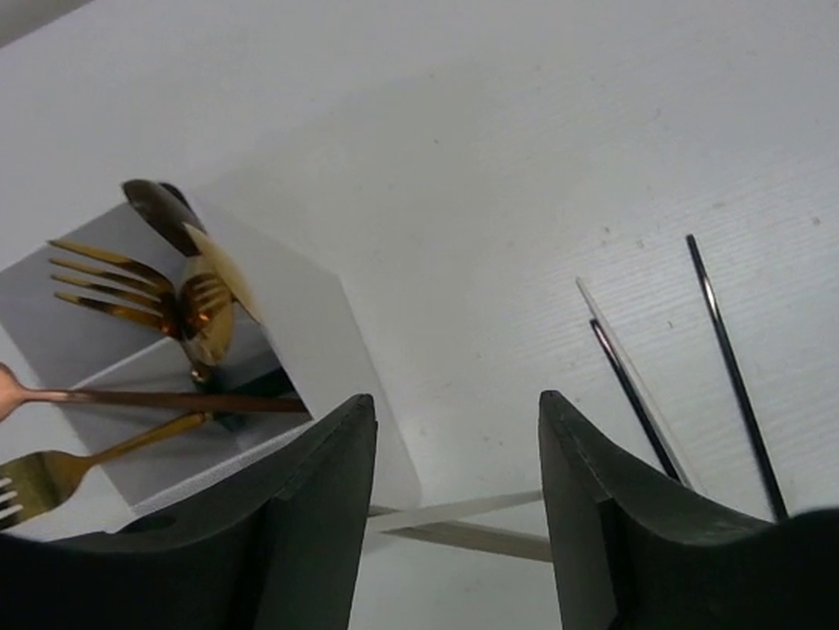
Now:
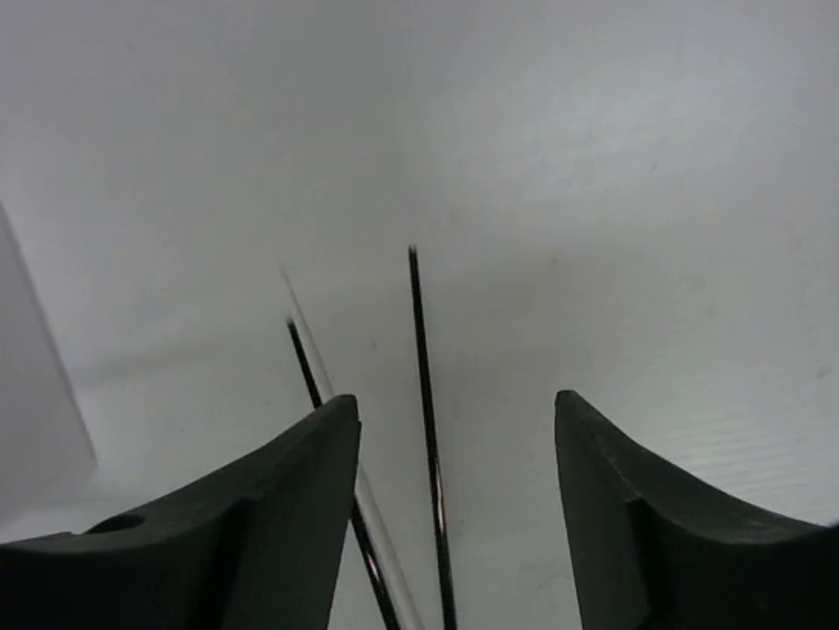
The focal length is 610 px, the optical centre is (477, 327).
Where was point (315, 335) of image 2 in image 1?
[623, 328]
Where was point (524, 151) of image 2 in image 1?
[774, 144]
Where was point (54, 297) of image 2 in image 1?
[387, 342]
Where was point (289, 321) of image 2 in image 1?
[597, 321]
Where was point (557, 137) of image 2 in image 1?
[798, 128]
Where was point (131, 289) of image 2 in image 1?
[454, 322]
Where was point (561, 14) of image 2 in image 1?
[777, 45]
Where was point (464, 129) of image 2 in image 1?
[720, 139]
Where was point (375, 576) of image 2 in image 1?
hidden
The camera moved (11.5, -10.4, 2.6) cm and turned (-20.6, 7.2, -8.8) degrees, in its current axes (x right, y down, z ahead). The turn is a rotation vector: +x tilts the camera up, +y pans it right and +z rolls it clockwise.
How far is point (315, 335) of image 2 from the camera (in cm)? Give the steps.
In image 1: (623, 328)
Lens distortion: small
Corrected for the turn = (623, 328) rotated by (20.6, -7.2, 8.8) degrees = (565, 120)
Parallax in x = 565 - 315 = 250 px
Pixels from centre = 565 - 477 = 88 px
Depth = (focal length * move right - pixels from centre * move ahead) / parallax = (610 * 11.5 - 88 * 2.6) / 250 = (7015 - 228.8) / 250 = 6786.2 / 250 = 27.1 cm
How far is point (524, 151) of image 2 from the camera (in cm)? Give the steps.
In image 1: (774, 144)
Lens distortion: small
Corrected for the turn = (774, 144) rotated by (20.6, -7.2, 8.8) degrees = (771, -63)
Parallax in x = 771 - 524 = 247 px
Pixels from centre = 771 - 477 = 294 px
Depth = (focal length * move right - pixels from centre * move ahead) / parallax = (610 * 11.5 - 294 * 2.6) / 247 = (7015 - 764.4) / 247 = 6250.6 / 247 = 25.3 cm
